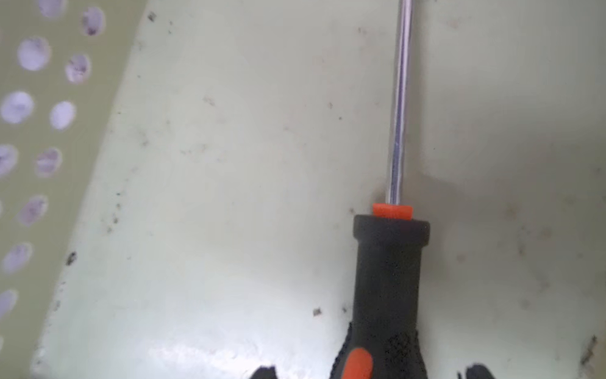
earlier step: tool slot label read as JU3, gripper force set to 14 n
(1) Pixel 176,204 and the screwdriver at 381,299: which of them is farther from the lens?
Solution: pixel 176,204
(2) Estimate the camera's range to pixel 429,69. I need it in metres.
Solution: 0.140 m
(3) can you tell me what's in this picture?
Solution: a screwdriver with a dark handle is lying on a pale, speckled surface, with a greenish perforated panel off to the left.
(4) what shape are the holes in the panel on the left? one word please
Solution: round
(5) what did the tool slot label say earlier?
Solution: the tool slot label was read as JU3.
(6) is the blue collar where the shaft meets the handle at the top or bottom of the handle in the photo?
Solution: at the top, but it's orange, not blue
